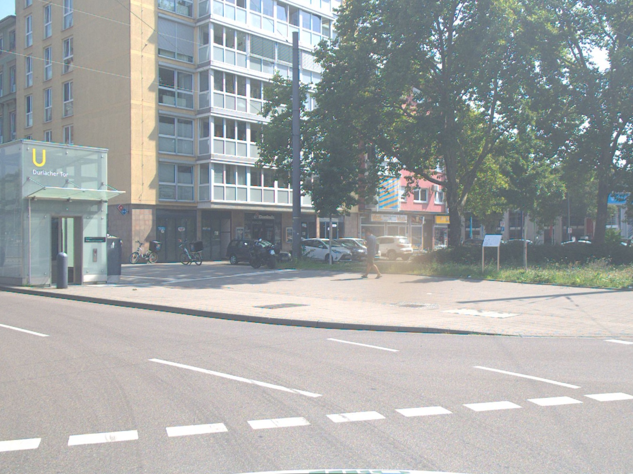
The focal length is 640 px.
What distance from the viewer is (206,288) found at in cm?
1856

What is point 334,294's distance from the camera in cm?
1696

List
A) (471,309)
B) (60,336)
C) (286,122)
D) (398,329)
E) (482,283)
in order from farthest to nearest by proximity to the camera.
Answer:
(286,122) > (482,283) > (471,309) > (398,329) > (60,336)

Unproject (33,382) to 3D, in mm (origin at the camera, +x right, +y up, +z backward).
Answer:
(-2879, -1408, -6545)

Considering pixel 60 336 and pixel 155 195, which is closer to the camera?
pixel 60 336

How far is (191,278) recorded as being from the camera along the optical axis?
73.6 feet

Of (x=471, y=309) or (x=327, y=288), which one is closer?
(x=471, y=309)

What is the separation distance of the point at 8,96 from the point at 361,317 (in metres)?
44.9

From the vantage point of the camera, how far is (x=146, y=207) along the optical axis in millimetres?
37127

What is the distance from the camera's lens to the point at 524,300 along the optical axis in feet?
50.4

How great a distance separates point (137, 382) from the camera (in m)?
6.59

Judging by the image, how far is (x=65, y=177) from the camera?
2022 cm

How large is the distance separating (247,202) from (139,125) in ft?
26.6

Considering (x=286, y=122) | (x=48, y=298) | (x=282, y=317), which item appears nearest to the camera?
(x=282, y=317)

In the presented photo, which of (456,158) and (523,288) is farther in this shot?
(456,158)

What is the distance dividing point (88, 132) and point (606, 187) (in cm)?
3064

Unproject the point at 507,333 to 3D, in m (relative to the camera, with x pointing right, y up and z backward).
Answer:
(3.16, -1.52, -10.52)

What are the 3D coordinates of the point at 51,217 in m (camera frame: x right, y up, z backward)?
(-8.20, 0.57, -19.87)

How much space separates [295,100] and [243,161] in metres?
10.8

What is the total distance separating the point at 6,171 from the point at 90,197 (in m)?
2.57

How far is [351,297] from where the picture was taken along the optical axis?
16459 mm

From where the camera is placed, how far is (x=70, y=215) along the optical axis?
20.8m

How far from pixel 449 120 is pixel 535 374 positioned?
96.1 ft
